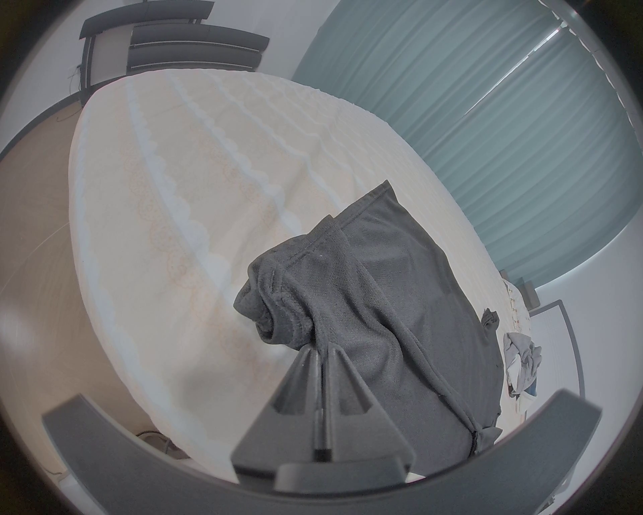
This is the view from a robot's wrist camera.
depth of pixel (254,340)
3.8 in.
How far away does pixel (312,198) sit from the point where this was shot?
7.2 in.
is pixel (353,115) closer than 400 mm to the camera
No.
